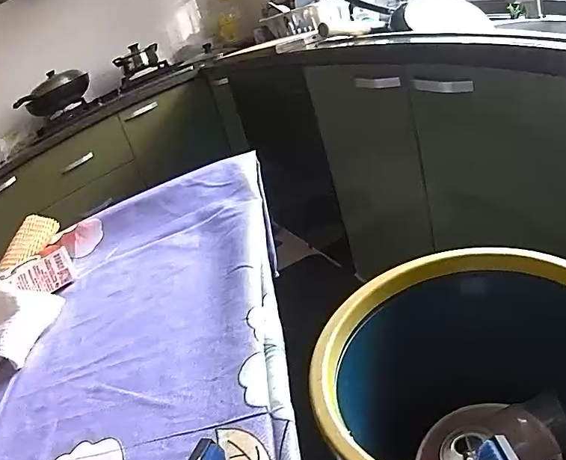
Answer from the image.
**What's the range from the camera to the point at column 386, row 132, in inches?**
36.9 in

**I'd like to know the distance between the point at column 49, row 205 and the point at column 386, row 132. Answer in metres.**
1.447 m

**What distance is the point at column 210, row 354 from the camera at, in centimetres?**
27.0 cm

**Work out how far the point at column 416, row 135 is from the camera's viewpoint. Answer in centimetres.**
85.1 cm

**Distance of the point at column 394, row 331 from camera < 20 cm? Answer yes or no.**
No

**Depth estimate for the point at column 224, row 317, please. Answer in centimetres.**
29.8 cm

